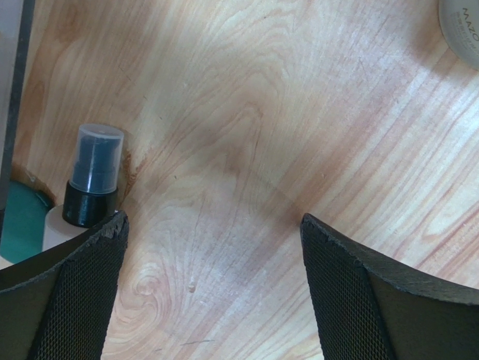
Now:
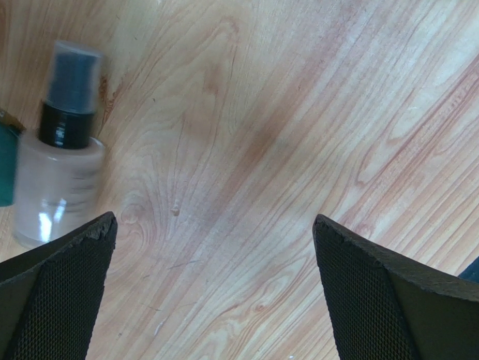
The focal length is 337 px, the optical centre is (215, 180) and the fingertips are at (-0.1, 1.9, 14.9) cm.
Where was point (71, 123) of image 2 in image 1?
[92, 201]
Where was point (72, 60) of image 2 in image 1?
[94, 144]
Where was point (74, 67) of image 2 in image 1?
[96, 150]
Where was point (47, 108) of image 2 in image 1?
[70, 188]
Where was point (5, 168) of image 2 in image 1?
[32, 233]
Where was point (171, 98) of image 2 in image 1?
[192, 177]
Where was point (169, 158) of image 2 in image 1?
[187, 235]
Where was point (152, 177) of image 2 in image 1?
[170, 252]
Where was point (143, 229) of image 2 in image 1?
[157, 302]
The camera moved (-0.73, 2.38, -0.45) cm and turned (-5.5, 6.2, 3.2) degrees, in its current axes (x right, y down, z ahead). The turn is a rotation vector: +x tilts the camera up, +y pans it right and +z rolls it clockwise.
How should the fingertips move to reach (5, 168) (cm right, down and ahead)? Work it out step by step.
Same point in image 1: (32, 233)
Lens distortion: small
Without the rotation = (32, 233) rotated by (5.5, -6.2, -3.2) degrees = (-13, 214)
Parallax in y = 214 - 168 = 46 px
Pixels from centre = 214 - 180 = 34 px
Depth = (focal length * move down - pixels from centre * move ahead) / parallax = (337 * 2.38 - 34 * (-0.45)) / 46 = (802.06 - (-15.3)) / 46 = 817.36 / 46 = 17.8 cm
Right of the camera = (x - centre x) * depth / focal length = (5 - 215) * 17.8 / 337 = -11.1 cm
Down from the camera = (y - centre y) * depth / focal length = (168 - 180) * 17.8 / 337 = -0.6 cm
Offset = (right, down, depth) - fingertips = (-11.1, -0.6, 17.8) - (-0.1, 1.9, 14.9) = (-11.0, -2.5, 2.9) cm
Between the fingers? no
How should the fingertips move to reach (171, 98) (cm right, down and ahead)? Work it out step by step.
Same point in image 1: (192, 177)
Lens distortion: small
Without the rotation = (192, 177) rotated by (5.5, -6.2, -3.2) degrees = (154, 147)
Parallax in y = 147 - 98 = 49 px
Pixels from centre = 147 - 180 = -33 px
Depth = (focal length * move down - pixels from centre * move ahead) / parallax = (337 * 2.38 - (-33) * (-0.45)) / 49 = (802.06 - 14.85) / 49 = 787.21 / 49 = 16.1 cm
Right of the camera = (x - centre x) * depth / focal length = (171 - 215) * 16.1 / 337 = -2.1 cm
Down from the camera = (y - centre y) * depth / focal length = (98 - 180) * 16.1 / 337 = -3.9 cm
Offset = (right, down, depth) - fingertips = (-2.1, -3.9, 16.1) - (-0.1, 1.9, 14.9) = (-2.0, -5.8, 1.2) cm
Between the fingers? no
